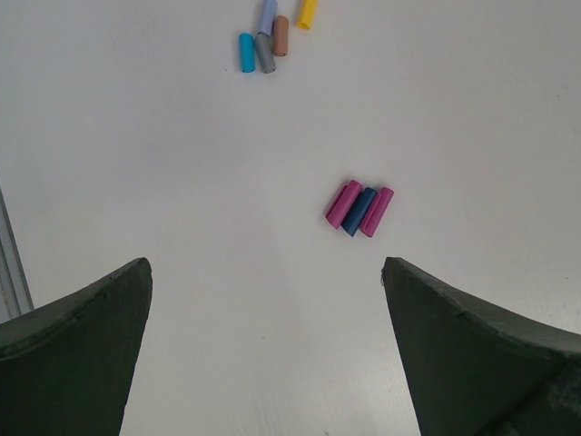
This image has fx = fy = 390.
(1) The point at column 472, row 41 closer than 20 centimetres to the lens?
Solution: Nope
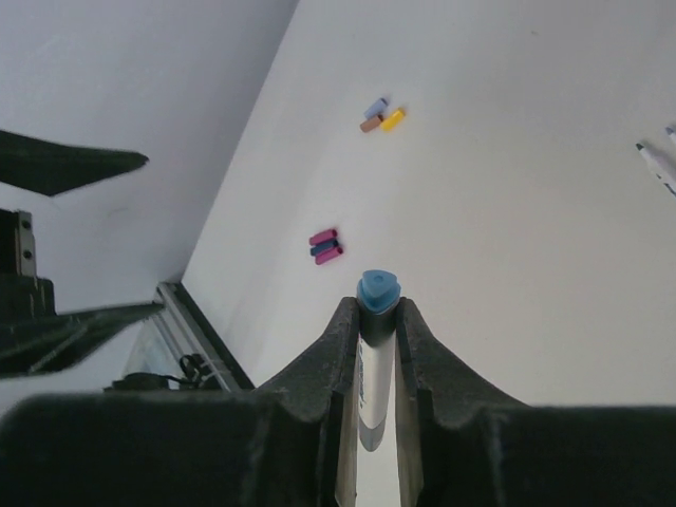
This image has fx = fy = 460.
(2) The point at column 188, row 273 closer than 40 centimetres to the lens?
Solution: Nope
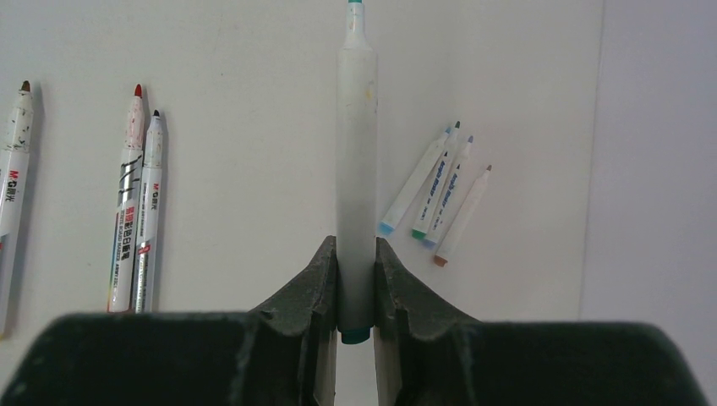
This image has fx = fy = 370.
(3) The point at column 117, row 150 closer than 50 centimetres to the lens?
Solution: Yep
